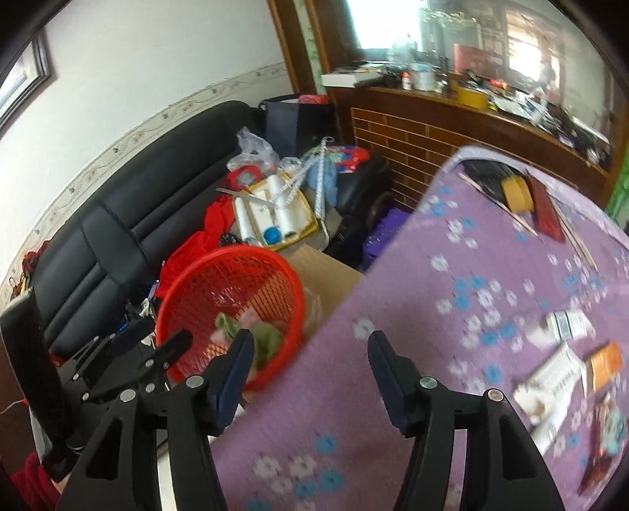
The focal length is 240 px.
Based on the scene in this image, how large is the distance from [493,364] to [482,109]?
0.745 metres

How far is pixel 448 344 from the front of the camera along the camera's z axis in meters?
0.230

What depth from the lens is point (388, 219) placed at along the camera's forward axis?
3.429ft

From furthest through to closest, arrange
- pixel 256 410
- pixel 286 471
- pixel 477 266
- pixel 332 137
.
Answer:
pixel 332 137, pixel 477 266, pixel 256 410, pixel 286 471

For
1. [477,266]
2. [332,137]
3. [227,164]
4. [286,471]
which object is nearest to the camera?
[286,471]

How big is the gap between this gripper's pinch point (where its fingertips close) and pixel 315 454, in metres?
0.156

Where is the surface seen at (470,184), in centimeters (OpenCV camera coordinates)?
(31.5, -17.3, 37.5)

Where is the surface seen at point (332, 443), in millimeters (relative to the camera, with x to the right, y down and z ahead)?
(21, 170, 194)

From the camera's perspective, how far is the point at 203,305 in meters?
0.361

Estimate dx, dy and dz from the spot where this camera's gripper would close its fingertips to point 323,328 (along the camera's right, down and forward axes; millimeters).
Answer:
(14, 30, 147)

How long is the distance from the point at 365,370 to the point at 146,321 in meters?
0.230

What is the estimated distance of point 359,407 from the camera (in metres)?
0.213

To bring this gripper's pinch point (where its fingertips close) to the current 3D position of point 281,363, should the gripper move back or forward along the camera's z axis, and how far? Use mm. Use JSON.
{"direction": "forward", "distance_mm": 98}

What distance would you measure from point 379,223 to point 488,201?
698 mm

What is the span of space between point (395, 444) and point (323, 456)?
72 millimetres

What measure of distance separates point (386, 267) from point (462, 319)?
121 millimetres

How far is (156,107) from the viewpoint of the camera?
79.8 centimetres

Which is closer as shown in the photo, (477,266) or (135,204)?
(477,266)

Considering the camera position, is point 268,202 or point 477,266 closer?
point 477,266

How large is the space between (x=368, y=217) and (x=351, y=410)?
87.1cm

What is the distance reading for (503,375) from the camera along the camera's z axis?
0.187 meters

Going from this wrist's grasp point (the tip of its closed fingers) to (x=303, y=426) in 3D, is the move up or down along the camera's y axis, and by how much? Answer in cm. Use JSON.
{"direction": "down", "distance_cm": 12.0}

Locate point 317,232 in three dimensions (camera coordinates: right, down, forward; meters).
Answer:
(0.022, -0.127, 0.761)

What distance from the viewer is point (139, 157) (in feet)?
2.569

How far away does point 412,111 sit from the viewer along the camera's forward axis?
0.683 meters

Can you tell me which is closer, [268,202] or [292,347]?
[292,347]

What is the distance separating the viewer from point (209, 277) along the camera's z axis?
35.0cm
